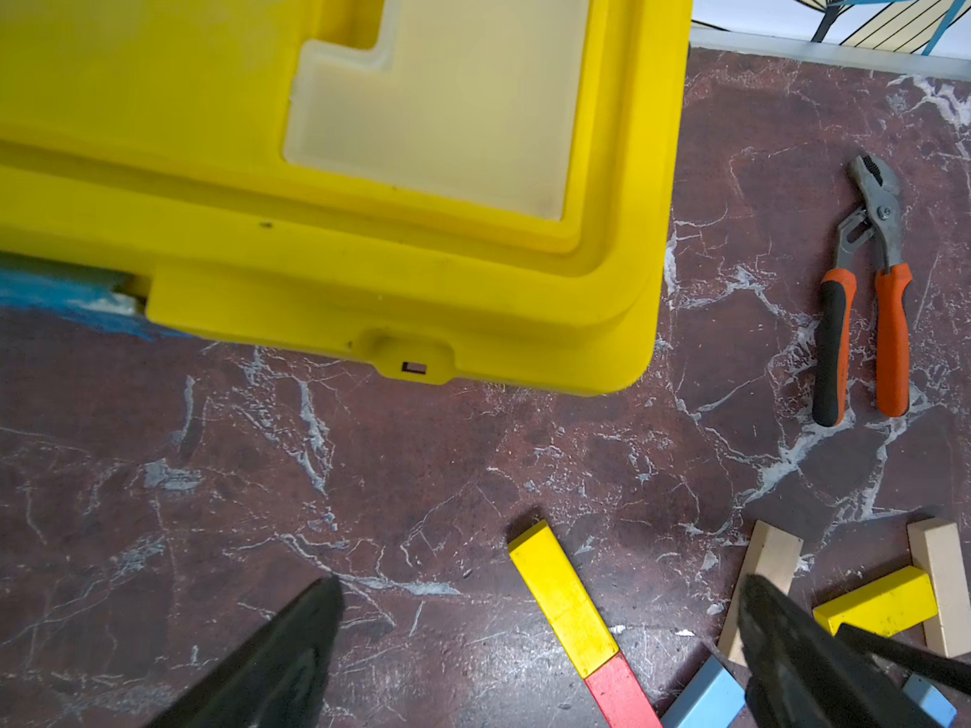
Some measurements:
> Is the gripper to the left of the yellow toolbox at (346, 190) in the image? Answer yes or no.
No
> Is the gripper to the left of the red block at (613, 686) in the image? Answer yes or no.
Yes
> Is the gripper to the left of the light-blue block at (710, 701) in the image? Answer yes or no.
Yes
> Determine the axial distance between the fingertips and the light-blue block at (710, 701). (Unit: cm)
8.5
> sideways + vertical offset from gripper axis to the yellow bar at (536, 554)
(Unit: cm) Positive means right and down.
(-0.1, 13.2)
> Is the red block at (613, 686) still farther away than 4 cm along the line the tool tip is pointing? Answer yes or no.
Yes
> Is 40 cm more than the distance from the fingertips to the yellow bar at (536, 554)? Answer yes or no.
Yes
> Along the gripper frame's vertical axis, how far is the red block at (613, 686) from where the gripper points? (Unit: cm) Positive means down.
20.6
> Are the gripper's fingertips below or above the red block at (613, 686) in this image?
Above
